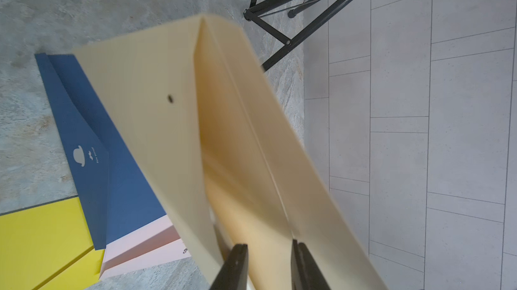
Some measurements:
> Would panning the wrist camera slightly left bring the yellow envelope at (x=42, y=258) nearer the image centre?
yes
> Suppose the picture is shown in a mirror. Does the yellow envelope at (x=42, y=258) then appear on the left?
no
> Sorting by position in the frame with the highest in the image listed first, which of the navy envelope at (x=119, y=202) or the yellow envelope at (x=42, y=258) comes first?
the navy envelope
